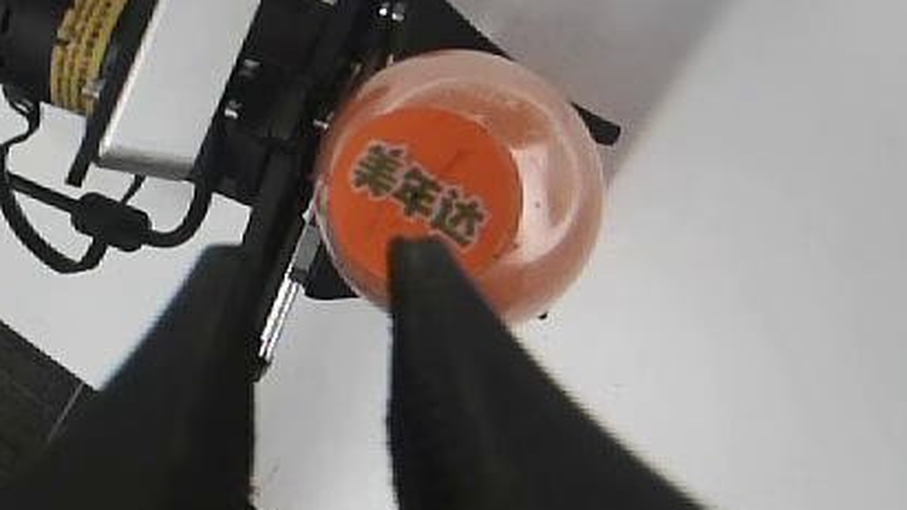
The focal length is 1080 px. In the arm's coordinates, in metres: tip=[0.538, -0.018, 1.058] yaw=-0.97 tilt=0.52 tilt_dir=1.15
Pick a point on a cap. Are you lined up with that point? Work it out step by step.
Cap: at (431, 188)
Spot straight below the gripper: (411, 261)
Error right in the picture ≈ 0.003 m
Error up in the picture ≈ 0.011 m
Picture right, in the arm's axes = (cos(yaw), sin(yaw)) = (cos(-0.97), sin(-0.97)) = (0.565, -0.825)
Picture up, in the arm's axes = (-sin(yaw), cos(yaw)) = (0.825, 0.565)
Move = error right · picture right + error up · picture up = 0.003 · (0.565, -0.825) + 0.011 · (0.825, 0.565) = (0.011, 0.004) m
New position = tip + move = (0.538, -0.018) + (0.011, 0.004) = (0.549, -0.014) m
Length of the move = √(0.011² + 0.004²) = 0.012 m
Lined up (within 0.02 m)? 0.012 < 0.02, so yes
